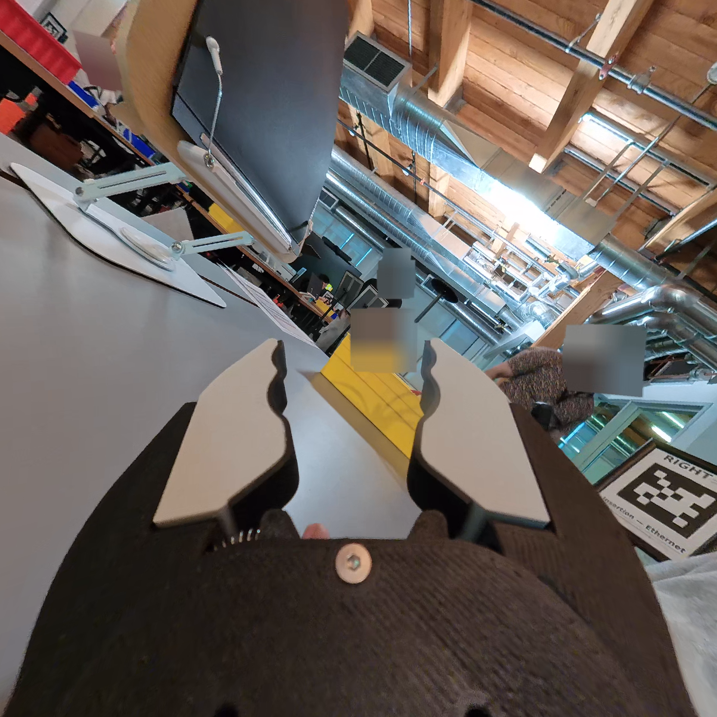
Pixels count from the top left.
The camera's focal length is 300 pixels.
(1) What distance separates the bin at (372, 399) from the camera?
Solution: ~605mm.
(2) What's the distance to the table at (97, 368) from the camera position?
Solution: ~172mm.
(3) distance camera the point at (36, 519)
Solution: ~99mm.
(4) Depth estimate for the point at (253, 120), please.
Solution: ~335mm.
